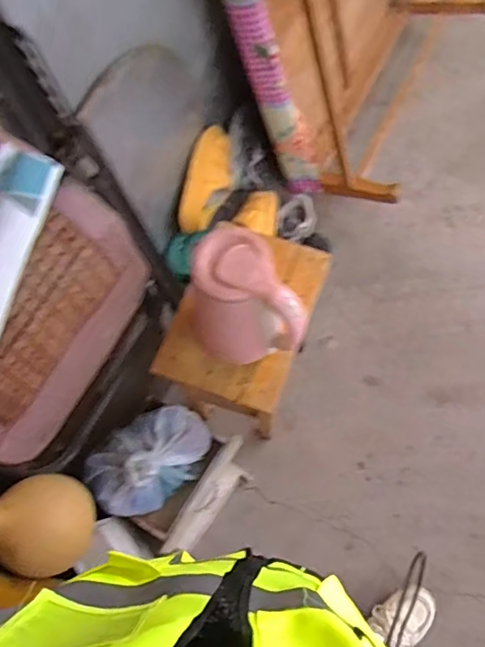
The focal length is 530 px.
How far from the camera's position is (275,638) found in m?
0.311

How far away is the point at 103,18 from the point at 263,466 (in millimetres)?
985

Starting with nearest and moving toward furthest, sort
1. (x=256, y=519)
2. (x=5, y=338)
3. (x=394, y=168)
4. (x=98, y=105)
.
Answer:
1. (x=5, y=338)
2. (x=98, y=105)
3. (x=256, y=519)
4. (x=394, y=168)

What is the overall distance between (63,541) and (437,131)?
154.3 cm

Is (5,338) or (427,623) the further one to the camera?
(427,623)

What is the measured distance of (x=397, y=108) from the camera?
1.644 metres

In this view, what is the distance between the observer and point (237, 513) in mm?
1278

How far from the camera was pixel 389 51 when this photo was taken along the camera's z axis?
181.7 centimetres

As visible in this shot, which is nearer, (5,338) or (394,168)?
(5,338)

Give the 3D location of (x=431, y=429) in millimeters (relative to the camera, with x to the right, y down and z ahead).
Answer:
(495, 284, 1339)

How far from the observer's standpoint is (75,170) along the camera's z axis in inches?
32.78

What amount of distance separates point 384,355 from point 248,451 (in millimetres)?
447

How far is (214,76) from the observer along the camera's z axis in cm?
139.8

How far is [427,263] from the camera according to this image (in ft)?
5.075

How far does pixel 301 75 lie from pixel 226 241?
0.867 meters

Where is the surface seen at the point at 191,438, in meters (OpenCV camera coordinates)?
(-0.113, 0.266, 1.166)

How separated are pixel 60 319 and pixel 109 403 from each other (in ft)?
1.161

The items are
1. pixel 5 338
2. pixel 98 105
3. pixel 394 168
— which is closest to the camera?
pixel 5 338

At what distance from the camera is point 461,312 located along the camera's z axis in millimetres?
1451

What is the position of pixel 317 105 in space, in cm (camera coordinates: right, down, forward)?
(20.6, -57.5, 150.9)

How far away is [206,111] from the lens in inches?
56.32

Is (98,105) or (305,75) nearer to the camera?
(98,105)

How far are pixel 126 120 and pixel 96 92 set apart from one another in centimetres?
12.4
